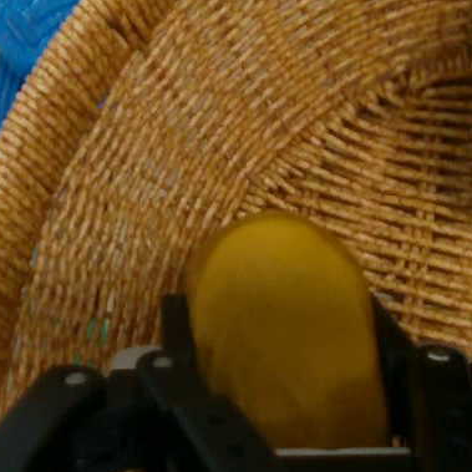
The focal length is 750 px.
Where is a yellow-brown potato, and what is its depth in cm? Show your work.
Pixel: (278, 294)
Edge pixels: (196, 347), (371, 322)
Span in the image = √((371 - 196)² + (347 - 322)²) = 177 px
Actual span ≈ 3.8 cm
Depth = focal length × actual span / span in the image = 750 × 3.8 / 177 = 16.1 cm
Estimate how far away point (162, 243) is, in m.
0.24
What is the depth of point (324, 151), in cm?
23.8
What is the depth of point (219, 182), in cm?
24.3
